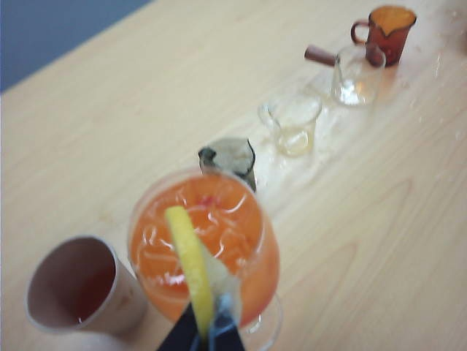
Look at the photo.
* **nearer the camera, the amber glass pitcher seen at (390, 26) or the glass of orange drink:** glass of orange drink
